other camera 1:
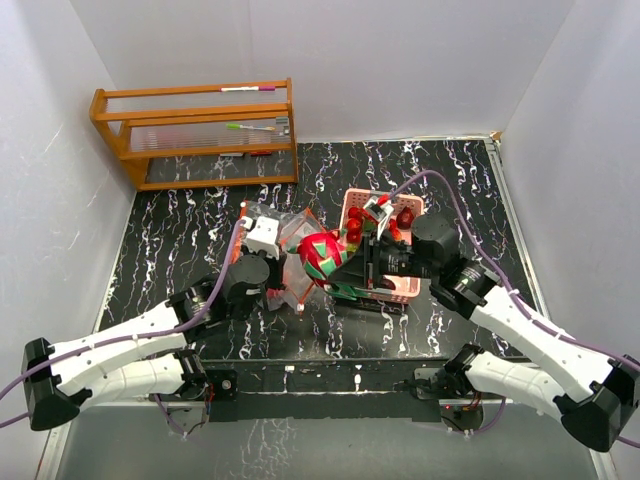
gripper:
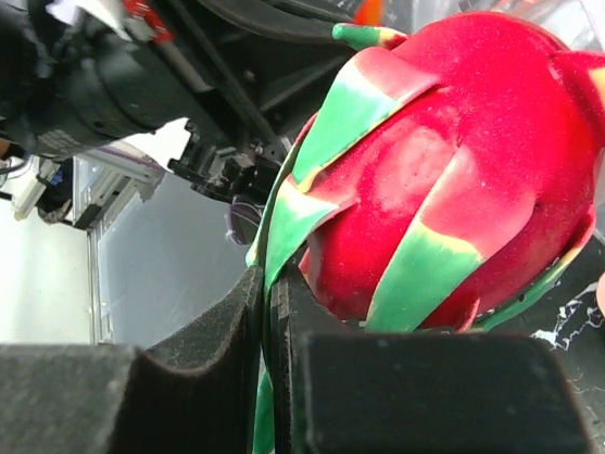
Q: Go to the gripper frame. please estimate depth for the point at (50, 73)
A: About 0.194 m
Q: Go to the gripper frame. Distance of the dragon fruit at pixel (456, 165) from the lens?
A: About 0.104 m
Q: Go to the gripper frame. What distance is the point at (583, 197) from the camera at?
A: About 0.107 m
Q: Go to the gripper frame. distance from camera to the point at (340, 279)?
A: About 0.119 m
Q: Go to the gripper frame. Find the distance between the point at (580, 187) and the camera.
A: About 0.105 m
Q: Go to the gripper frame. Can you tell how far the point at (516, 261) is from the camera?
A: About 0.108 m
